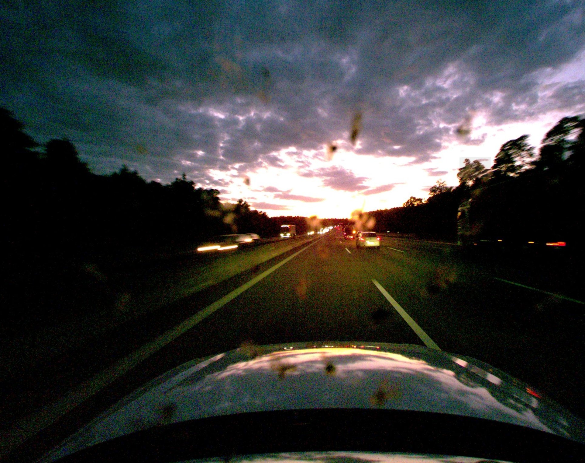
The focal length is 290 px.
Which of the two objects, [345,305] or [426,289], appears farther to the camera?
[426,289]

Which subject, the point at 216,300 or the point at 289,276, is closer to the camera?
the point at 216,300

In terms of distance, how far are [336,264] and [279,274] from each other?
370 cm

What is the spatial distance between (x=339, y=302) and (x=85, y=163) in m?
72.1

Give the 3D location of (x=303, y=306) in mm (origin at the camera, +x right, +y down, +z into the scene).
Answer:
(238, 1506, 6054)

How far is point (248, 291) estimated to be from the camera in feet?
25.6

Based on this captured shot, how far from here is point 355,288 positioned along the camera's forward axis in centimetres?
769

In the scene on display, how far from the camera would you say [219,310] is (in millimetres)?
6002

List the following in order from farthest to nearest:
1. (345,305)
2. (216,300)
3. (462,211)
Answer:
(462,211)
(216,300)
(345,305)

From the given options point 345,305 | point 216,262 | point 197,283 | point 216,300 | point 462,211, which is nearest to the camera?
point 345,305

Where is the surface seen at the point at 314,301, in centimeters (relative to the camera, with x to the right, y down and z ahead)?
(49, 149, 641)

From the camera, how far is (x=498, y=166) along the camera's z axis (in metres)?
62.1

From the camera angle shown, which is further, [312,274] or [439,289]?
[312,274]

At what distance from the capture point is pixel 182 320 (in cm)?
533

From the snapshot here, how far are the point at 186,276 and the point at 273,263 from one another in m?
6.96

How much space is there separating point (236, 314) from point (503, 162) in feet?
249

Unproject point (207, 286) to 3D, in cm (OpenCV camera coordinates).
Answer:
(-234, 150, 848)

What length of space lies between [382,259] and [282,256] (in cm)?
633

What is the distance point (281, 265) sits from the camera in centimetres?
1326

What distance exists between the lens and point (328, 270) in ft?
36.6

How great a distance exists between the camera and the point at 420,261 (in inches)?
530

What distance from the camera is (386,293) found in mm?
6880

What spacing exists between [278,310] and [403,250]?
672 inches
